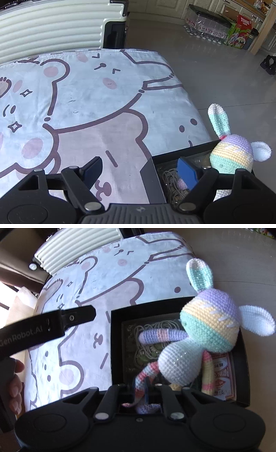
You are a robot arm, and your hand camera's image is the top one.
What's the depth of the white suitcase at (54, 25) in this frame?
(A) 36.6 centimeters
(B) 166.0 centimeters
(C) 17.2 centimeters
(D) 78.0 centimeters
(A) 36.6 centimeters
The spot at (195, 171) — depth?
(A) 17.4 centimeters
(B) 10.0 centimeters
(B) 10.0 centimeters
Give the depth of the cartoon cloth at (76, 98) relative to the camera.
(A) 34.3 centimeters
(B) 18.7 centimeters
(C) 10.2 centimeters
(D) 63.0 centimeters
(A) 34.3 centimeters
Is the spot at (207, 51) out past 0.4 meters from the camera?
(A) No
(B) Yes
(B) Yes
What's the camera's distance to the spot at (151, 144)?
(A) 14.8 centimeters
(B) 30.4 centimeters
(B) 30.4 centimeters
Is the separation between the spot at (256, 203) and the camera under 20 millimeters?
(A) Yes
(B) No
(B) No
